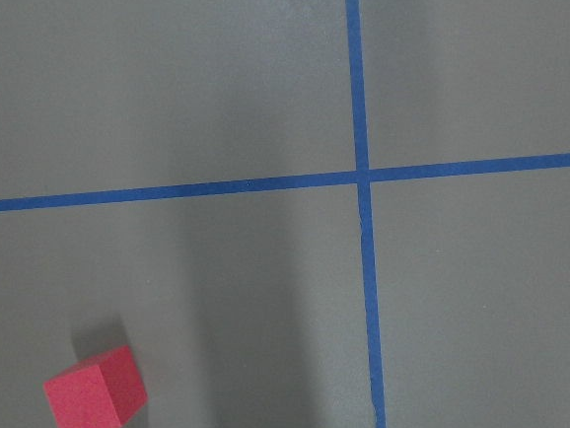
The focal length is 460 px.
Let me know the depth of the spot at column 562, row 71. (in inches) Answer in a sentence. The spot at column 562, row 71 lies at roughly 13.3 in from the camera.
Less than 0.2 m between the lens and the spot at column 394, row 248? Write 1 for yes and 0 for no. 0
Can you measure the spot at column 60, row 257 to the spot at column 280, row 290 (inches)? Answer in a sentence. Between the spot at column 60, row 257 and the spot at column 280, row 290, the distance is 7.6 in.
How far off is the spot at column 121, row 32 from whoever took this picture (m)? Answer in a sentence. Along the camera's viewing axis, the spot at column 121, row 32 is 0.377 m out.
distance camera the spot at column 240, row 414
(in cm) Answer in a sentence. Seen from the camera, the spot at column 240, row 414 lies at a depth of 37.9 cm.
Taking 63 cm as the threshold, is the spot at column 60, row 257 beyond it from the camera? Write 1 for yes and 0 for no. 0
